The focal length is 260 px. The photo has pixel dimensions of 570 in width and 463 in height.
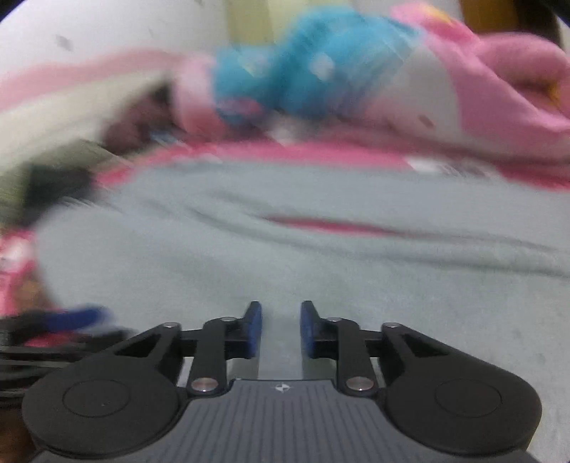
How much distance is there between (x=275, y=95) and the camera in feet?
2.11

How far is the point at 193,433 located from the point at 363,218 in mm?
282

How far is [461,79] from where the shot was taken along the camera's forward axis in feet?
0.99

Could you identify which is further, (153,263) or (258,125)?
(258,125)

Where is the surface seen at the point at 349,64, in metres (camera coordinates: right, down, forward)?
(0.138, -0.368, 0.442)

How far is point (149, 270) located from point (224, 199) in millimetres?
151

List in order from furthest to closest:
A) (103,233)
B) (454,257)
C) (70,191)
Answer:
(70,191), (103,233), (454,257)

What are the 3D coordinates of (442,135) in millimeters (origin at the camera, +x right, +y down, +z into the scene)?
(302, -204, 403)

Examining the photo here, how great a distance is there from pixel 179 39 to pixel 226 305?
1.96 metres

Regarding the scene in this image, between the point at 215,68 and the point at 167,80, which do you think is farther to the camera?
the point at 167,80

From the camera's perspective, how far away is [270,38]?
1749 mm

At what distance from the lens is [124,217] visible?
34.4 centimetres

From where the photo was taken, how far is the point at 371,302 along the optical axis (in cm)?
18.2

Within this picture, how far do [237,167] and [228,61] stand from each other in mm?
487

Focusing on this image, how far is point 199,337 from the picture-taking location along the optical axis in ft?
0.28

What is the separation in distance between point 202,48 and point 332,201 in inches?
77.96

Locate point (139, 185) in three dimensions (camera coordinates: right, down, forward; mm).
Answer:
(-307, -125, 501)

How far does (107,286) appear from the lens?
232 mm

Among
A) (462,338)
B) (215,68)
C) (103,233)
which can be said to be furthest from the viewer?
(215,68)

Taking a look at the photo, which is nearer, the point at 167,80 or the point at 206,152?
the point at 206,152

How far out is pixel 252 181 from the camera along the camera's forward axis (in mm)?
445

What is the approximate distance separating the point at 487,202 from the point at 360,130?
0.35m

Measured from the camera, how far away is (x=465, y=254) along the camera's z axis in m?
0.20
